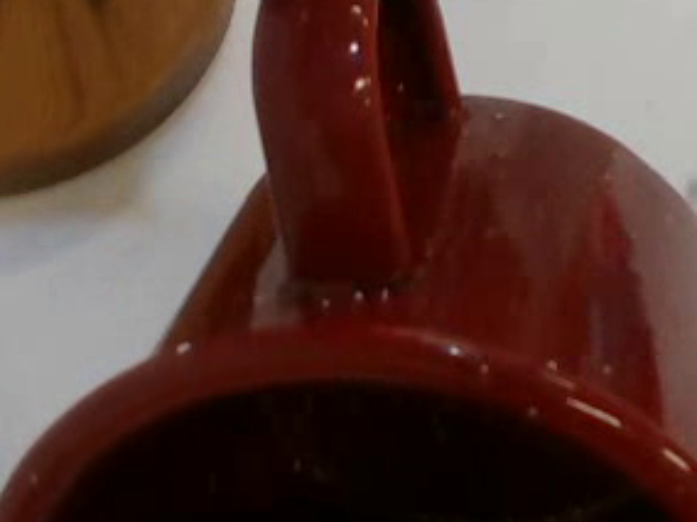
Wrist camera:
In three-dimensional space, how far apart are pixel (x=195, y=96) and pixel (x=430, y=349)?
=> About 28.2 centimetres apart.
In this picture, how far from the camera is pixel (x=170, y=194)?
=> Roughly 38.7 centimetres.
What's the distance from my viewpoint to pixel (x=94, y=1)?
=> Maybe 40.3 centimetres.
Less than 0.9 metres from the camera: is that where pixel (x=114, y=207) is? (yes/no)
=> Yes.
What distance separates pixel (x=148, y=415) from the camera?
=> About 13.5 centimetres.
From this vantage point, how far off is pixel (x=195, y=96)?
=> Looks like 40.1 centimetres.
